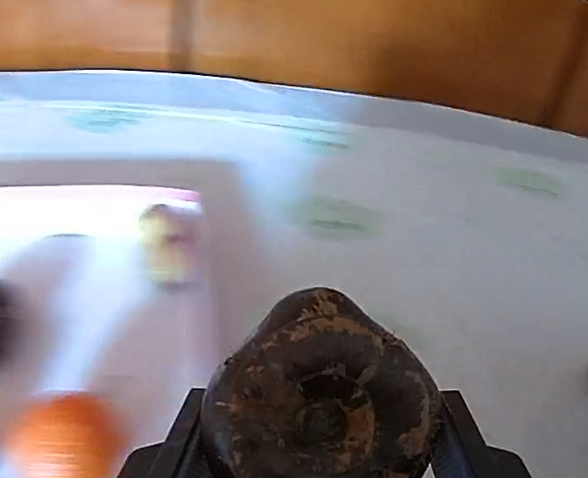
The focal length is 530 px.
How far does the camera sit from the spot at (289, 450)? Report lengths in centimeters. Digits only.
9.0
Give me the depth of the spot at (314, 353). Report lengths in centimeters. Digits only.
9.6
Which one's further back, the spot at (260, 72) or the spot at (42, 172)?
spot at (260, 72)
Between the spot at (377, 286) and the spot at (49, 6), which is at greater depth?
spot at (49, 6)
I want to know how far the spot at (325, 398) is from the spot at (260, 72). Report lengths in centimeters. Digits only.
44.6
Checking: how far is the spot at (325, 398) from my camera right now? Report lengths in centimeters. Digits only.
9.5
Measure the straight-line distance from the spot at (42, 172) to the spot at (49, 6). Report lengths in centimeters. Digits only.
21.6
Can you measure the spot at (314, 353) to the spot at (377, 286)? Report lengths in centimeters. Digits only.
20.6
